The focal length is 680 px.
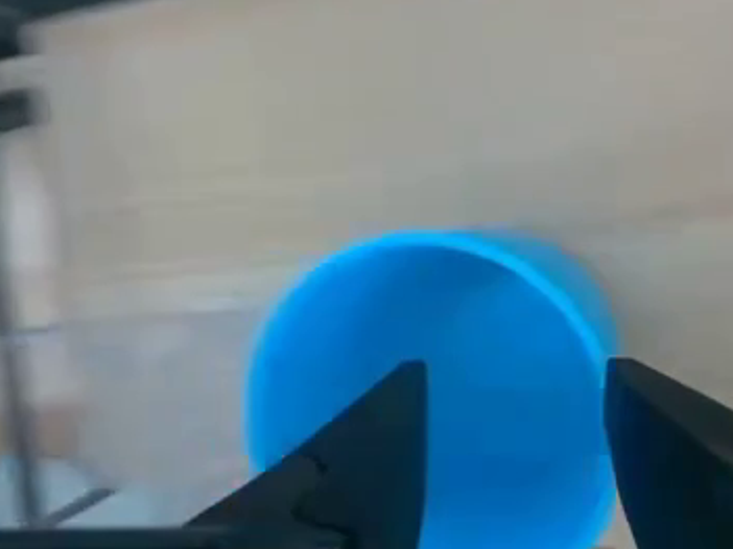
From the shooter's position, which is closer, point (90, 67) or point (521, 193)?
point (521, 193)

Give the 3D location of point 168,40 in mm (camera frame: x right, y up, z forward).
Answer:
(-76, 91, 273)

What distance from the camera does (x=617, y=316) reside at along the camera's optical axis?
21.5cm

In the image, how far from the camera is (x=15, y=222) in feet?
1.670

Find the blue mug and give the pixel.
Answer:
(502, 399)

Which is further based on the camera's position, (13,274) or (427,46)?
(13,274)

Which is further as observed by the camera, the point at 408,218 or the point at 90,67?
the point at 90,67

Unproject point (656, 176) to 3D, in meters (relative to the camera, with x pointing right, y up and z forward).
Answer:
(0.092, 0.031, 0.206)

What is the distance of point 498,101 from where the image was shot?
0.734ft

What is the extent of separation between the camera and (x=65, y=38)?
293 millimetres

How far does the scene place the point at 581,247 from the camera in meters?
0.218

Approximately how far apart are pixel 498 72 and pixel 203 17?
0.117 metres

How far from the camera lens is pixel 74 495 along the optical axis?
312 mm

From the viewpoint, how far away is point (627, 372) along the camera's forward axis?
9.6 centimetres

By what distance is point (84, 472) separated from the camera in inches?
12.17

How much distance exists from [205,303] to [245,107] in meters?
0.078

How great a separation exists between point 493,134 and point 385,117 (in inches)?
1.57
